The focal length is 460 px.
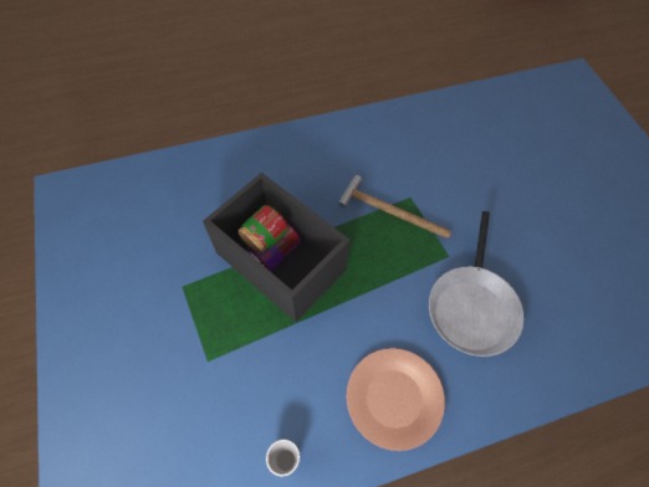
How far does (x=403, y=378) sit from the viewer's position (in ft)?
3.61

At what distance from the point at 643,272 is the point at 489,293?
0.45 meters

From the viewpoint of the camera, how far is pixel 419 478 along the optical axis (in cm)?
161.1

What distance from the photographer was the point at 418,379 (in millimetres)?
1095

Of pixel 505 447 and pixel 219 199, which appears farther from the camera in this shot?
pixel 505 447

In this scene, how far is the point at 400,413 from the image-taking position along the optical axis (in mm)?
1061

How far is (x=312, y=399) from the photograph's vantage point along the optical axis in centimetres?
108.0

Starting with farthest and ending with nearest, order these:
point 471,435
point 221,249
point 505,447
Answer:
point 505,447 → point 221,249 → point 471,435

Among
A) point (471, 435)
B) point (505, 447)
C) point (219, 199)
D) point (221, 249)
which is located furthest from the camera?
point (505, 447)

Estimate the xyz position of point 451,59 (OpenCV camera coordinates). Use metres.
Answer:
(0.749, -1.085, 2.668)

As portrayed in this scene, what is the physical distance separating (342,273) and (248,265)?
269 mm

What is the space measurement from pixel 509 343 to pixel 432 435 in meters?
0.30

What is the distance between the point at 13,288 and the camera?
1956 millimetres

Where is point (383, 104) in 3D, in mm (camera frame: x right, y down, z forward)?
(200, -469, 1540)

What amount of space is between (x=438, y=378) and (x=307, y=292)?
14.69 inches

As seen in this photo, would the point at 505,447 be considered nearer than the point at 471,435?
No

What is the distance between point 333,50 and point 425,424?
227.4cm

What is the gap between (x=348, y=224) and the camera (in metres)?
1.31

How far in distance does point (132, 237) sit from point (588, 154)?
1419mm

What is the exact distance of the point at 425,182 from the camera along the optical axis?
138.7 centimetres

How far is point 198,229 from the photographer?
4.273ft

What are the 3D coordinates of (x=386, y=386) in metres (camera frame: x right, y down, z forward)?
(0.148, 0.345, 1.090)

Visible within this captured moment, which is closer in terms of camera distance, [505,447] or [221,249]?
[221,249]
